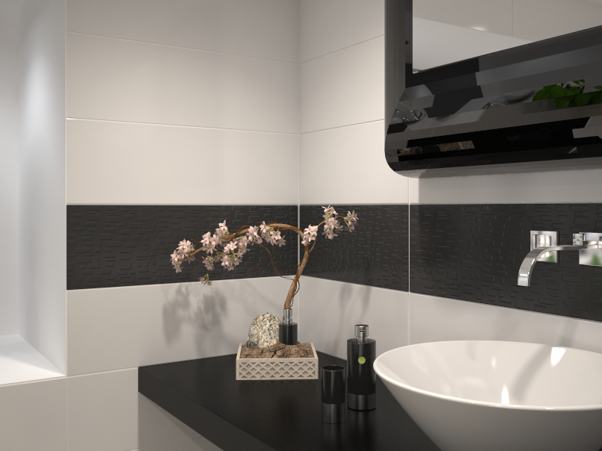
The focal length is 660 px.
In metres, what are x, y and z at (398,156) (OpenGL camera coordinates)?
(0.27, 0.19, -1.86)

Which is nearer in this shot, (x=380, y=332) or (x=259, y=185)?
(x=380, y=332)

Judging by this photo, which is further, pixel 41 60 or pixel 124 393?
pixel 41 60

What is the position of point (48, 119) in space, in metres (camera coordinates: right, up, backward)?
(-0.90, 0.38, -2.35)

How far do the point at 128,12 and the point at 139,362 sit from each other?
1.20 metres

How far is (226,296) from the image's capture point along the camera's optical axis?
2.46 meters

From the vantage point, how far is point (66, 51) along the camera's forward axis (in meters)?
2.13

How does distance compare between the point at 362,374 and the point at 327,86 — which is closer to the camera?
the point at 362,374

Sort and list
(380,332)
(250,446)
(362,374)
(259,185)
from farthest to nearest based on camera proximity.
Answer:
1. (259,185)
2. (380,332)
3. (362,374)
4. (250,446)

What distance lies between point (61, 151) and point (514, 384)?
156 centimetres

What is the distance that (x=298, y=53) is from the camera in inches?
103

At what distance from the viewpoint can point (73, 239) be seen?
2159mm

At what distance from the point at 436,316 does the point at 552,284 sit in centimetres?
43

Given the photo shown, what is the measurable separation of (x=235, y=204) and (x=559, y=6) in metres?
1.43

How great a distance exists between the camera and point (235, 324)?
8.16ft

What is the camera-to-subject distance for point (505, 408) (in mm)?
1121

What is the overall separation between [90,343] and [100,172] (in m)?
0.57

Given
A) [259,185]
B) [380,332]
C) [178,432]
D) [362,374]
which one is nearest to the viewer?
[362,374]

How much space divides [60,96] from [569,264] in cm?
165

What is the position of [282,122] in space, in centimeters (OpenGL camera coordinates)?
(-7, 40, -258)

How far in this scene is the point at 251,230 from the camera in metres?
2.20

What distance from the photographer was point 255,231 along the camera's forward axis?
2.21m

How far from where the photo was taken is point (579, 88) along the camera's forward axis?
51.5 inches
